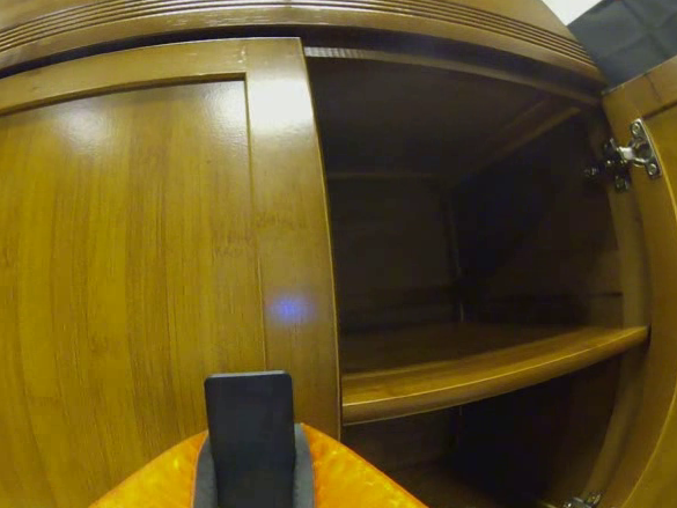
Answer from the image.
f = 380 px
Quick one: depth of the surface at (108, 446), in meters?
0.128 m

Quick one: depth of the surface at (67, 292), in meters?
0.134 m

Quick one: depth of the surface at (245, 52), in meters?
0.171 m

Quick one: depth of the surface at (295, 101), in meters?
0.175 m

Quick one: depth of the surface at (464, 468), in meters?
0.478 m

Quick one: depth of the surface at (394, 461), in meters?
0.517 m

